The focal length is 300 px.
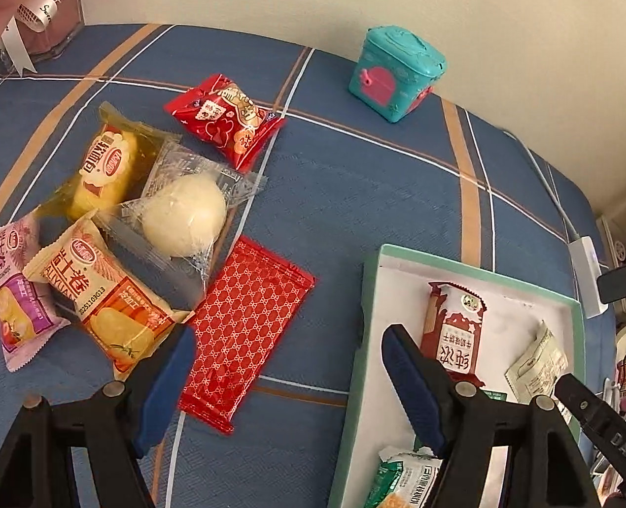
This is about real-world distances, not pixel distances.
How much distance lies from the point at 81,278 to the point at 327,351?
158 millimetres

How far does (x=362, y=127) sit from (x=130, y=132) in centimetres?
21.6

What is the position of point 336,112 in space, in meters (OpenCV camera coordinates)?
(0.026, -0.144, 0.287)

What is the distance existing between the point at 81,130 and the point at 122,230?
147mm

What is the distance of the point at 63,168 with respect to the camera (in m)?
0.19

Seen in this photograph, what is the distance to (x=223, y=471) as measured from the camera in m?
0.15

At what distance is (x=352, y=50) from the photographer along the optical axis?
33.6cm

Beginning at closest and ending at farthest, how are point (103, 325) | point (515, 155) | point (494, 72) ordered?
point (103, 325) < point (494, 72) < point (515, 155)

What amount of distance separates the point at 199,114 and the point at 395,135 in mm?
199

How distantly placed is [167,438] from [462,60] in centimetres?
50.6

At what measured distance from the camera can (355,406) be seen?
16.7 centimetres

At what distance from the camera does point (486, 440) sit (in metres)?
0.05

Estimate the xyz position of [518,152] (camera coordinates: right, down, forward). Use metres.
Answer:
(0.327, -0.155, 0.377)

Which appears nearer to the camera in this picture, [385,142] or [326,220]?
[326,220]

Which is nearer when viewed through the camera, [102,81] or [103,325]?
[103,325]

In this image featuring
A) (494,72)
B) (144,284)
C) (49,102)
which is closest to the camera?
(144,284)

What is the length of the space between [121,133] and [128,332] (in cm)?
13.5

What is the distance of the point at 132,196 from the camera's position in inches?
7.17

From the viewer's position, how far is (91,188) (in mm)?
154

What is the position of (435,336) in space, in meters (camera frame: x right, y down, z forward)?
(0.089, 0.059, 0.200)

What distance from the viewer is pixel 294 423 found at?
17.2 cm

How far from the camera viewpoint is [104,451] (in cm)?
4.3

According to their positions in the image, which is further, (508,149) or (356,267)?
(508,149)
